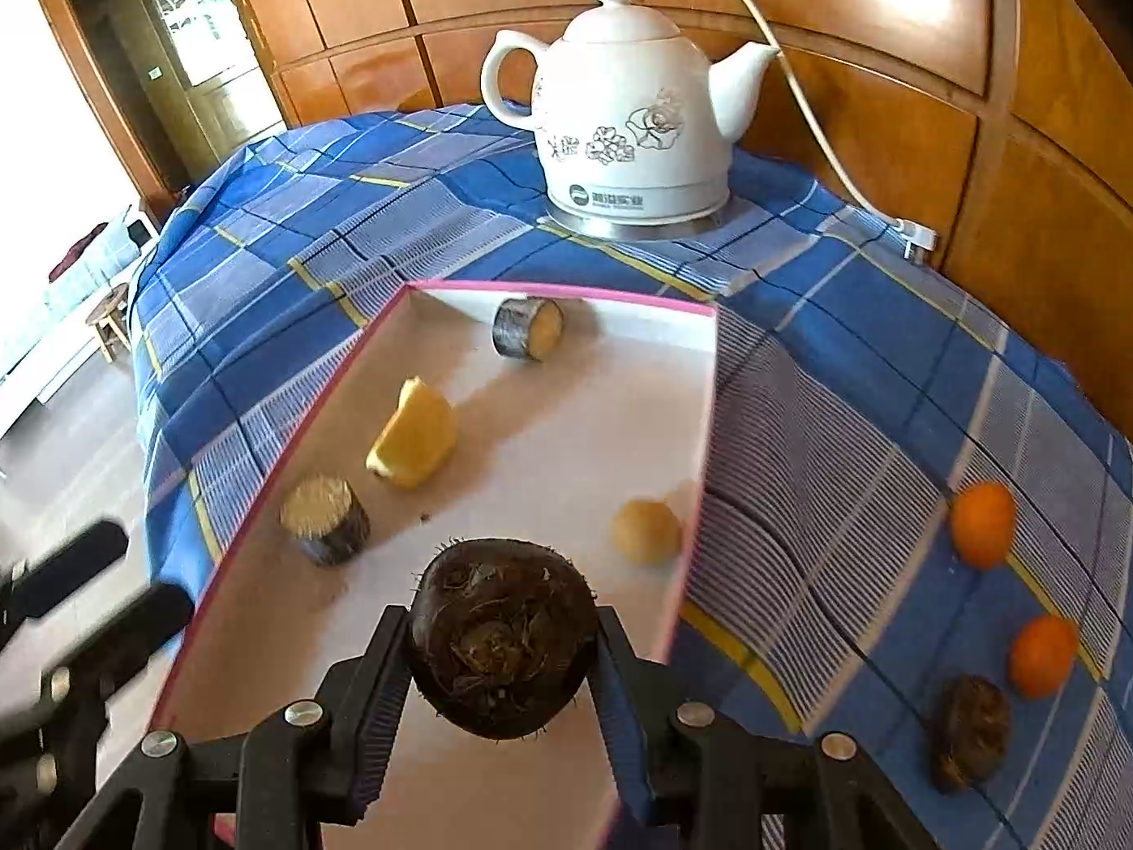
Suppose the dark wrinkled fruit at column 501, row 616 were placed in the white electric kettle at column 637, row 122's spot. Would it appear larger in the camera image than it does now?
no
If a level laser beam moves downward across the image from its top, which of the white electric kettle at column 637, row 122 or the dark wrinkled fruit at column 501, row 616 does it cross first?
the white electric kettle
